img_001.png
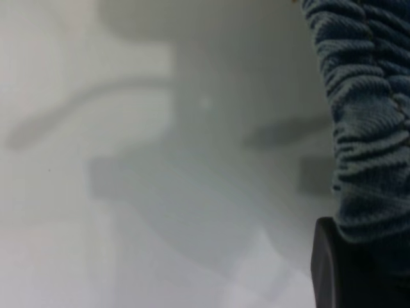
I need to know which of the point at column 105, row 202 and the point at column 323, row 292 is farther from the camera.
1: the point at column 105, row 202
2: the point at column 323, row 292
1: the point at column 105, row 202
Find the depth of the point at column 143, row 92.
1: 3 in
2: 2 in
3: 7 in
3: 7 in
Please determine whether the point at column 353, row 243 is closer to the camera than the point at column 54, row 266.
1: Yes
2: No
1: Yes
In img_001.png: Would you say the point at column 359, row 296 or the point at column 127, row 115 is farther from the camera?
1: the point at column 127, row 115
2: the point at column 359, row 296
1: the point at column 127, row 115
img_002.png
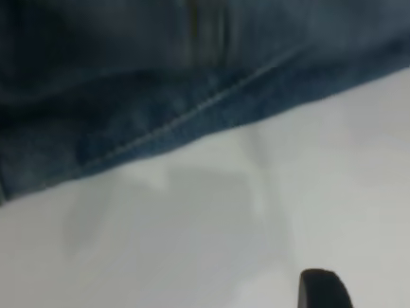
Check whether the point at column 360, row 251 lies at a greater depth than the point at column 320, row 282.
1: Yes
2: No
1: Yes
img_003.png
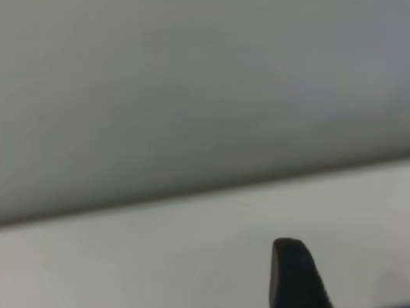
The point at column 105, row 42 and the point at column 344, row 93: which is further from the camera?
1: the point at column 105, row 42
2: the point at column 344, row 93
2: the point at column 344, row 93
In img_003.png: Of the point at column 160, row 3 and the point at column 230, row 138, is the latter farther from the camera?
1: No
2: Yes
2: Yes
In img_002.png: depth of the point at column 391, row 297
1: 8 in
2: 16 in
1: 8 in
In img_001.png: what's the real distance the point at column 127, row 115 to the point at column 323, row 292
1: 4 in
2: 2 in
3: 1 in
1: 4 in
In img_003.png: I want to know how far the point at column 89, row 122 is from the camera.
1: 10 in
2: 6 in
1: 10 in
